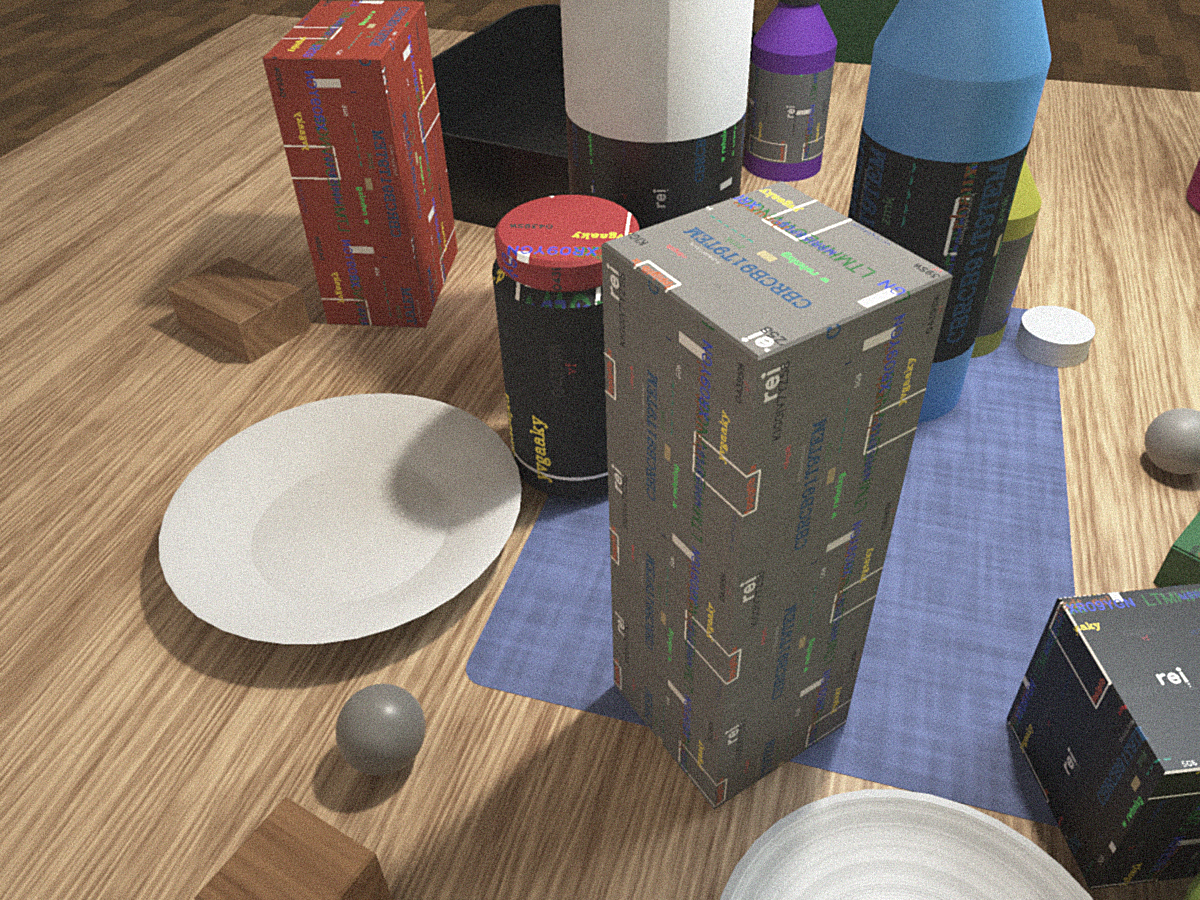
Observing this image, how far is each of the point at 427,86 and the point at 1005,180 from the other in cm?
33.8

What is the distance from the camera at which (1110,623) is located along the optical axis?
1.103ft

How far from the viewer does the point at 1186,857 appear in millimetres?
333

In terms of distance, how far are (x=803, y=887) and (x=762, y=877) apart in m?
0.017

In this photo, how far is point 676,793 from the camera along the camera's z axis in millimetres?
375

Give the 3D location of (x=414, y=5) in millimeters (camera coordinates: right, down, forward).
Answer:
(-108, -259, 574)

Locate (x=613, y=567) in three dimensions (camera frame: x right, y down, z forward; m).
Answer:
(0.005, 0.043, 0.362)

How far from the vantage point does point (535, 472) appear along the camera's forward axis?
48.7 centimetres

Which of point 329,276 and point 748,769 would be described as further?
point 329,276

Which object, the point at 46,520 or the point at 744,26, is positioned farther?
the point at 46,520

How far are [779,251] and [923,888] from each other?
22.6 cm

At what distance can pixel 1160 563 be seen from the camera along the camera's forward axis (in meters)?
0.455

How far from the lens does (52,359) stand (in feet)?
1.979

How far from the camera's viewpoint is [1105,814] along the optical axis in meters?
0.327

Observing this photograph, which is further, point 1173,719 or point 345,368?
point 345,368

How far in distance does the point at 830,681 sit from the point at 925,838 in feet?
0.200

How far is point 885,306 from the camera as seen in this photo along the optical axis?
0.250m
